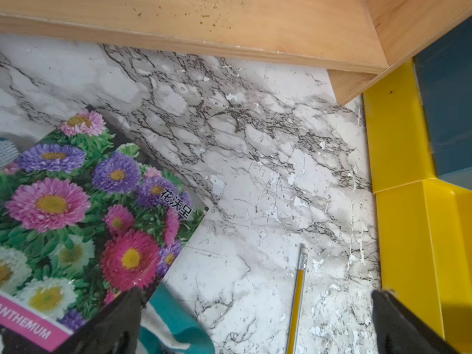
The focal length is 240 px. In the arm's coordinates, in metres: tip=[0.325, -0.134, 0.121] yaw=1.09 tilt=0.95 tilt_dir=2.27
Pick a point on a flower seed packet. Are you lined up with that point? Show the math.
Flower seed packet: pixel (77, 226)
Where the gripper would land if lowered straight down: (188, 288)
Gap right in the picture ≈ -0.076 m
Gap up in the picture ≈ 0.035 m
Picture right, in the arm's axes = (cos(yaw), sin(yaw)) = (cos(1.09), sin(1.09)) = (0.462, 0.887)
Picture up, in the arm's axes = (-sin(yaw), cos(yaw)) = (-0.887, 0.462)
Move = gap right × picture right + gap up × picture up = -0.076 × (0.462, 0.887) + 0.035 × (-0.887, 0.462) = (-0.066, -0.051) m
Target = tip + move = (0.325, -0.134) + (-0.066, -0.051) = (0.259, -0.185) m
Distance to move = √((-0.066)² + (-0.051)²) = 0.083 m
Lined up (within 0.02 m)? 0.083 ≥ 0.02, so no
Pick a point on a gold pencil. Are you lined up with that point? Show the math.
Gold pencil: pixel (303, 250)
Where the gripper would land if lowered straight down: (188, 288)
Gap right in the picture ≈ 0.106 m
Gap up in the picture ≈ 0.028 m
Picture right, in the arm's axes = (cos(yaw), sin(yaw)) = (cos(1.09), sin(1.09)) = (0.462, 0.887)
Picture up, in the arm's axes = (-sin(yaw), cos(yaw)) = (-0.887, 0.462)
Move = gap right × picture right + gap up × picture up = 0.106 × (0.462, 0.887) + 0.028 × (-0.887, 0.462) = (0.024, 0.107) m
Target = tip + move = (0.325, -0.134) + (0.024, 0.107) = (0.349, -0.027) m
Distance to move = √(0.024² + 0.107²) = 0.110 m
Lined up (within 0.02 m)? 0.110 ≥ 0.02, so no
